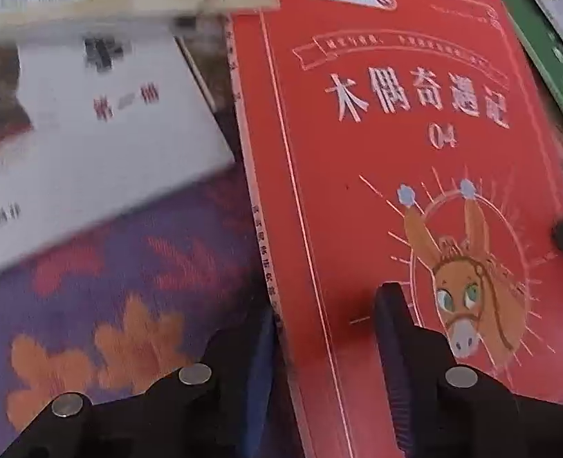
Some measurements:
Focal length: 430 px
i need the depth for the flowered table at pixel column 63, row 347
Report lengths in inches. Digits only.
3.8
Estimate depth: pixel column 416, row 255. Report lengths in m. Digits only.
0.135
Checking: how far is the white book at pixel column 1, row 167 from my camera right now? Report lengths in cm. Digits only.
9.9
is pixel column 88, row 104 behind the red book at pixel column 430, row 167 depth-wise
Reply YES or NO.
NO.
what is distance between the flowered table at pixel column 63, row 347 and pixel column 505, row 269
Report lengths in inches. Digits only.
6.1
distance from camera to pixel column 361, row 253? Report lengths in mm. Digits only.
127
